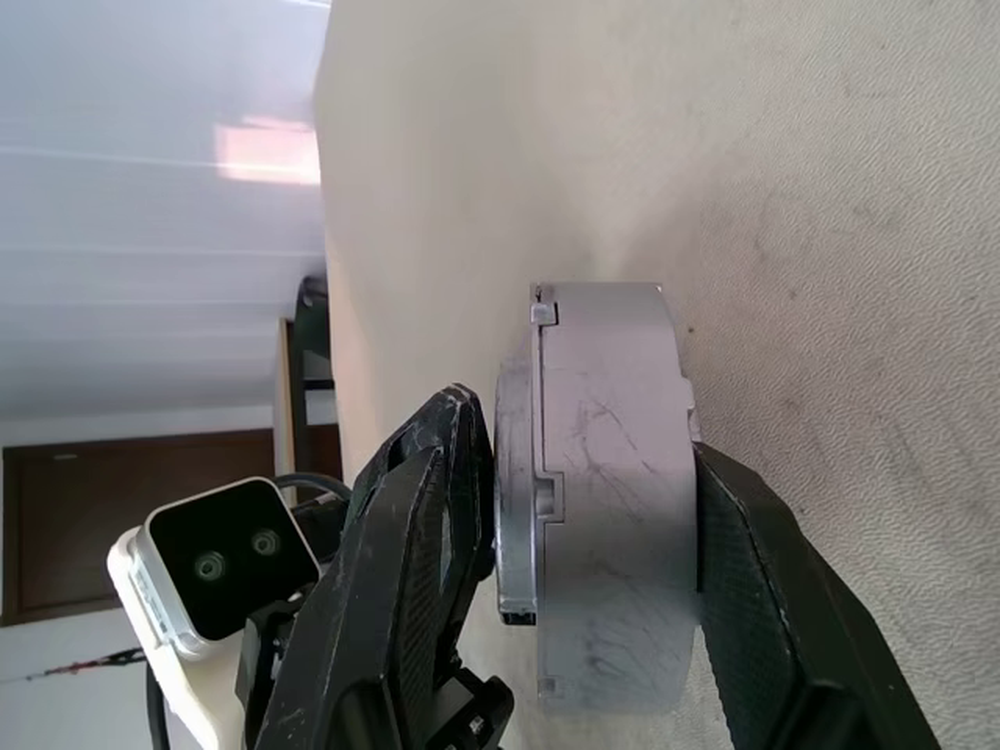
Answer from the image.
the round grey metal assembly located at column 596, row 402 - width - 29 millimeters
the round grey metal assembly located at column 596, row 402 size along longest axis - 66 millimeters
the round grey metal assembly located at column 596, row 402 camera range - 88 millimeters
